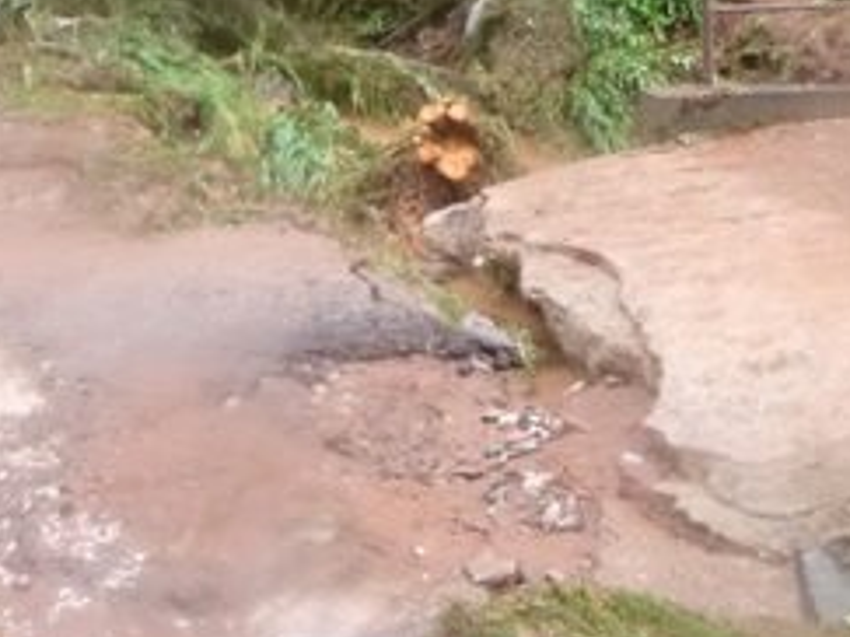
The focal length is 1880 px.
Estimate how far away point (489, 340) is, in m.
6.40
